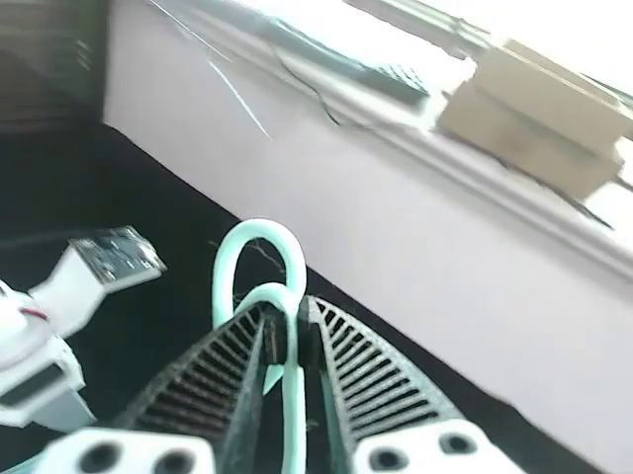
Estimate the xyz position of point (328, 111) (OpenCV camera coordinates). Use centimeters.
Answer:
(1.9, -15.3, 57.0)

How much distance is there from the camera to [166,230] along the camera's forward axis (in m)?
0.666

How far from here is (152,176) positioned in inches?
30.07

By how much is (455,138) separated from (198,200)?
0.430 meters

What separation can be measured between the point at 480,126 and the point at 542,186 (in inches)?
3.79

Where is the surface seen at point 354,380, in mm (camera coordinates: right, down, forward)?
(9, 32, 96)

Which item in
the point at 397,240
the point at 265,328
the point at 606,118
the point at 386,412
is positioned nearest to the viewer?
the point at 386,412

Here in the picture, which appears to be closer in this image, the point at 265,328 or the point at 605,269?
the point at 265,328

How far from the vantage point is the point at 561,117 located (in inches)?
17.72

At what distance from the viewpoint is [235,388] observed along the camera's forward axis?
96 mm

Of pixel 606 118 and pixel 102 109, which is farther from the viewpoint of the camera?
pixel 102 109

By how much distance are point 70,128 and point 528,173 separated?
743 mm

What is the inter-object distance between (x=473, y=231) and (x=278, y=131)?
0.960 feet

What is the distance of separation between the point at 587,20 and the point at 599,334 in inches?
16.33

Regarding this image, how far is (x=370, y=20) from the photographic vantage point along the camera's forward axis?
26.82 inches

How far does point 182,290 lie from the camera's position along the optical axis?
0.574 m

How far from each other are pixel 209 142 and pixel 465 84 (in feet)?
1.306

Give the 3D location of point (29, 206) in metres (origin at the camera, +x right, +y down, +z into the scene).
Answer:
(-0.392, -0.033, 0.619)

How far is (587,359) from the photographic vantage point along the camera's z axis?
0.539 meters

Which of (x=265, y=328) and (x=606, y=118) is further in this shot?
(x=606, y=118)

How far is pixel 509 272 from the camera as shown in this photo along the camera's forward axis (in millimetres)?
544

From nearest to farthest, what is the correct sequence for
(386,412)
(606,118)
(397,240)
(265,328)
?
(386,412) < (265,328) < (606,118) < (397,240)

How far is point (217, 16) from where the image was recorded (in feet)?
1.970
